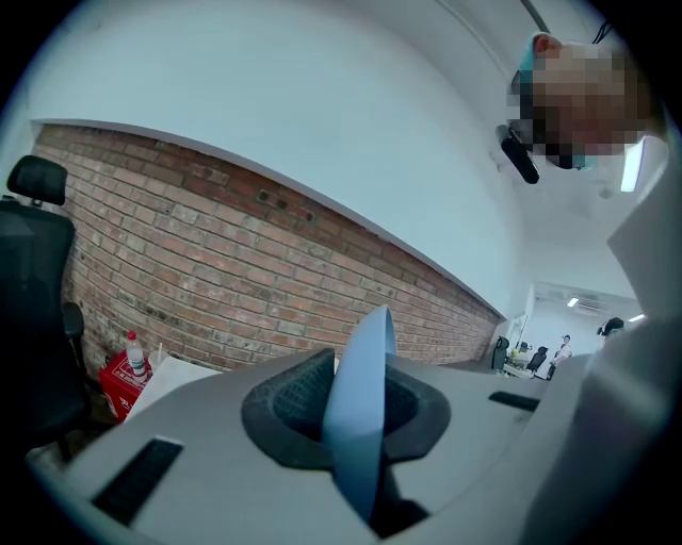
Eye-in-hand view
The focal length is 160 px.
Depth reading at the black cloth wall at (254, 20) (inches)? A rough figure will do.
not in view

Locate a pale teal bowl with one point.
no pale teal bowl in view

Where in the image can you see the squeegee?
not found

